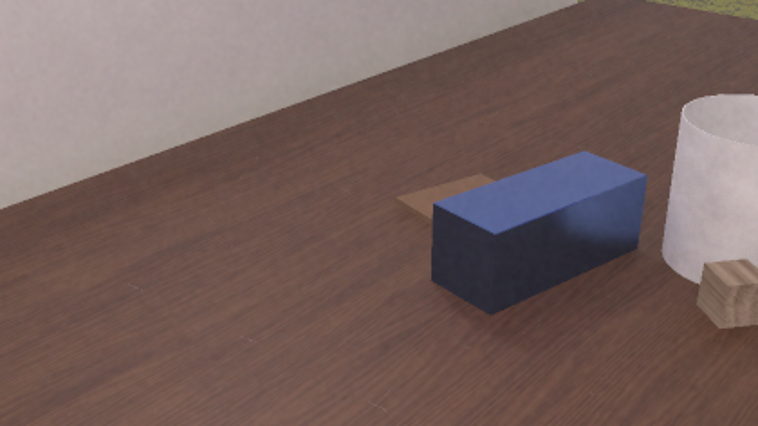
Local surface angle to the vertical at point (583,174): 90 deg
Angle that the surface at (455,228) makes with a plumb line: 0 deg
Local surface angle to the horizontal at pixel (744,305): 90 deg
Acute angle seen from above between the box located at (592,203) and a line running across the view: 38 deg
